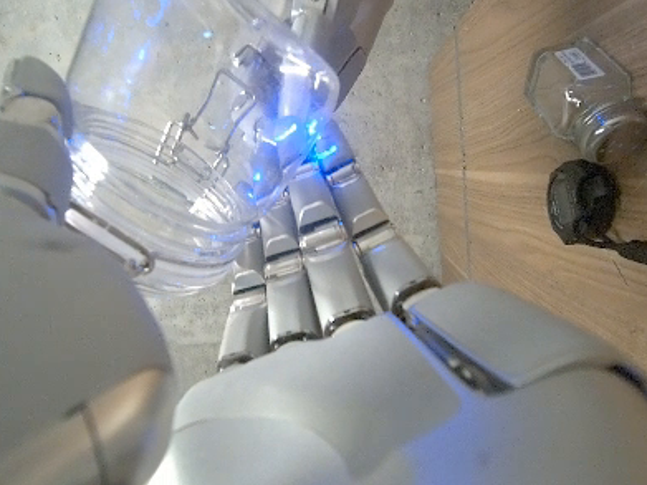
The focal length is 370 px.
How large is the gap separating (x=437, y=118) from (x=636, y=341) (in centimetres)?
60.1

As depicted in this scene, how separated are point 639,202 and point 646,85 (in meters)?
0.068

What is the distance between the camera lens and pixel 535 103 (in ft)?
1.036

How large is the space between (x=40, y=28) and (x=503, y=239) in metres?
1.118

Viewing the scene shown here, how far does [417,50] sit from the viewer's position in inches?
33.56

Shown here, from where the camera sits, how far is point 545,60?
307mm

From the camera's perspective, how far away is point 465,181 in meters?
0.662

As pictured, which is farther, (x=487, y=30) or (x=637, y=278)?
(x=487, y=30)

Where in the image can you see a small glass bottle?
(586, 93)

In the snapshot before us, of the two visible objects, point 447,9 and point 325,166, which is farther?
point 447,9

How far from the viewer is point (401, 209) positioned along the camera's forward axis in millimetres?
916

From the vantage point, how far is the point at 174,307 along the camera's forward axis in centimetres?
97.8

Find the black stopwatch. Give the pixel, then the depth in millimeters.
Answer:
(586, 201), 303 millimeters

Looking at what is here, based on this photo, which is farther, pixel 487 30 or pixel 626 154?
pixel 487 30

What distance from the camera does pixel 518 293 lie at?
1.622ft

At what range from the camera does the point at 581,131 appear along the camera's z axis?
27.0 cm

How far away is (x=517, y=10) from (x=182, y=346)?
959 mm

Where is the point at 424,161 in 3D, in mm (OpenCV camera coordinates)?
(224, -170, 892)

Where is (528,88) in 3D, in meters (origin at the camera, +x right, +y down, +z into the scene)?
(0.163, -0.114, 0.326)
